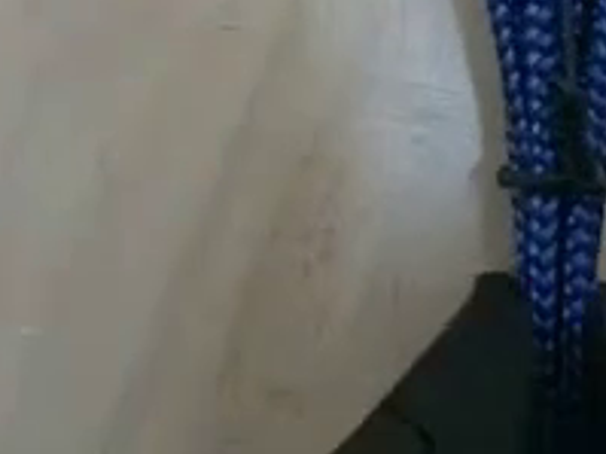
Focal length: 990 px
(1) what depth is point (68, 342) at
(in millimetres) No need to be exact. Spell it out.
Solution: eighty-five millimetres
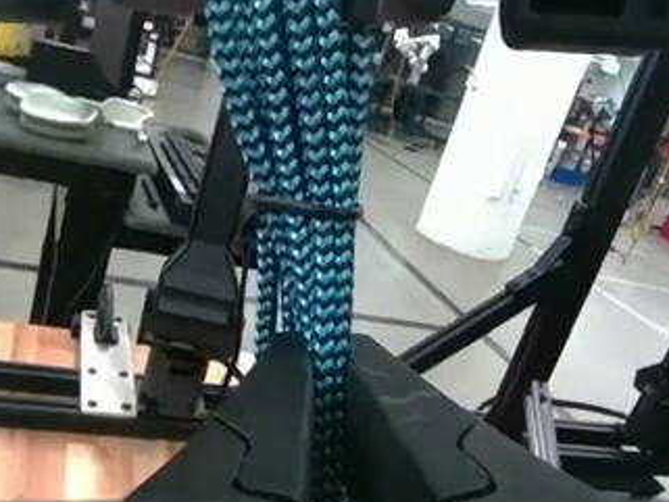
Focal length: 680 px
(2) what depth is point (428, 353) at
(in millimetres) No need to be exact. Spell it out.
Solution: six hundred seventy-eight millimetres
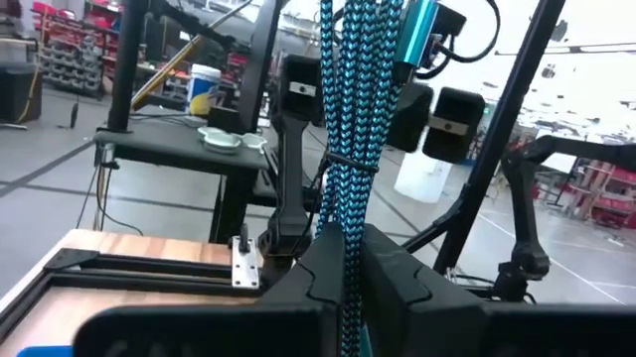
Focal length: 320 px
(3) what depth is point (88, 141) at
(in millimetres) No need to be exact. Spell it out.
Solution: three thousand seven hundred nineteen millimetres
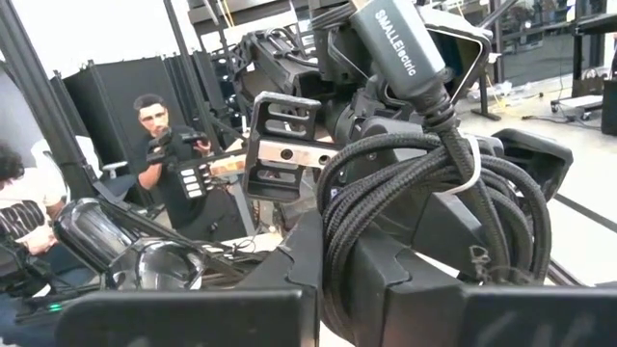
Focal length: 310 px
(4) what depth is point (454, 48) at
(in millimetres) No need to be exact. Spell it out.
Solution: one hundred seventy-three millimetres
